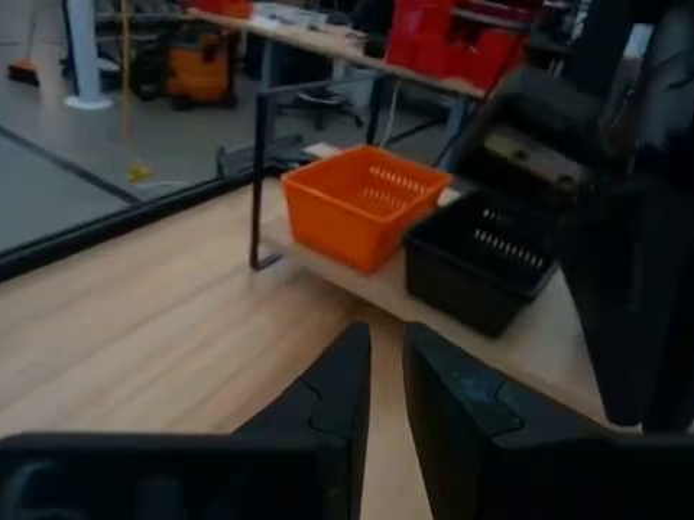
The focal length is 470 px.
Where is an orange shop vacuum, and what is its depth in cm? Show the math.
Pixel: (182, 70)
Endpoints: (131, 64), (236, 66)
Size in pixels = √((236 - 131)² + (66 - 64)²) = 105 px
True size ≈ 75.0 cm
Distance = focal length · true size / size in pixels = 470 · 75.0 / 105 = 335.7 cm
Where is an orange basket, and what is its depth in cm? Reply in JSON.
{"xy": [372, 185], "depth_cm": 53.5}
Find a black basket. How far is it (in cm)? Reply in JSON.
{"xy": [463, 237], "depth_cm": 49.9}
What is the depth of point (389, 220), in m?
0.39
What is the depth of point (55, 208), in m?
2.08
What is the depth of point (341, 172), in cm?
50.0
